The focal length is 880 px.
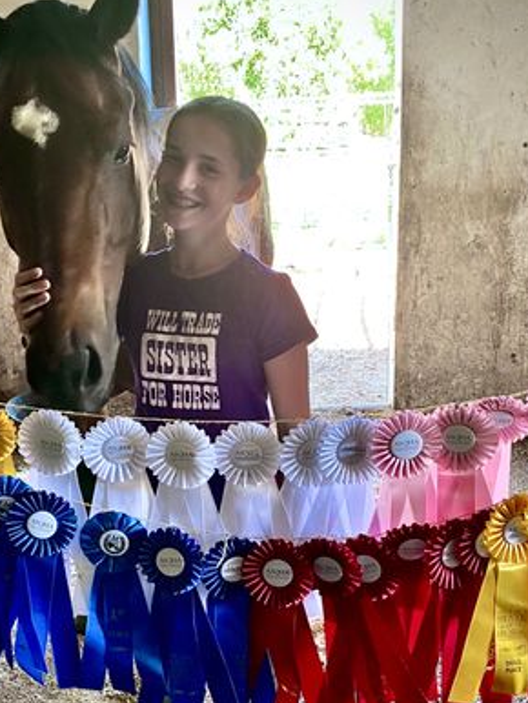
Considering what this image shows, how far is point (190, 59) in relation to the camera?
2.16 meters

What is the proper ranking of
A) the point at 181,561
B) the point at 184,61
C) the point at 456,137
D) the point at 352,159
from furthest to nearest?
the point at 456,137, the point at 352,159, the point at 184,61, the point at 181,561

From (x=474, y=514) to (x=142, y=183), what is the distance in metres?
0.97

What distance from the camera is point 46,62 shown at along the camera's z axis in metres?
1.93

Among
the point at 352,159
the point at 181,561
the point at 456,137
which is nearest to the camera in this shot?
the point at 181,561

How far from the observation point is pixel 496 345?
184 inches

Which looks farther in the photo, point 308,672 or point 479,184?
point 479,184

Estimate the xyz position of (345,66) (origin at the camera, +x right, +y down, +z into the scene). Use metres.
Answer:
(0.23, -0.81, 2.58)

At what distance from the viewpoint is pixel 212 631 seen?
150 centimetres

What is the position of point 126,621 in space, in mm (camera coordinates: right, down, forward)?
(-242, 477, 1520)

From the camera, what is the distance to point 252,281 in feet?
5.41

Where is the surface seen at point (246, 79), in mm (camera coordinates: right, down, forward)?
(-44, -656, 2156)

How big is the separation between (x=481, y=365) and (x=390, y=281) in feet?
2.21

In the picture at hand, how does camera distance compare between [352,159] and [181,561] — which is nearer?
[181,561]

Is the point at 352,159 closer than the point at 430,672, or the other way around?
the point at 430,672

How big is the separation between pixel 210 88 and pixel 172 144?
566 millimetres

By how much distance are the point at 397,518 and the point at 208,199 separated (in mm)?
670

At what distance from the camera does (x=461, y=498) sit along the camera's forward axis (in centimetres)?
148

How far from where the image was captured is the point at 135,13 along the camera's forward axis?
1.96 metres

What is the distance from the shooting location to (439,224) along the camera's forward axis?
4.55 meters

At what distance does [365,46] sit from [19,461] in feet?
5.68

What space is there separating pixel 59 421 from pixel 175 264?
0.40 metres

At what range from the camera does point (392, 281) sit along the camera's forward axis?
14.7 feet
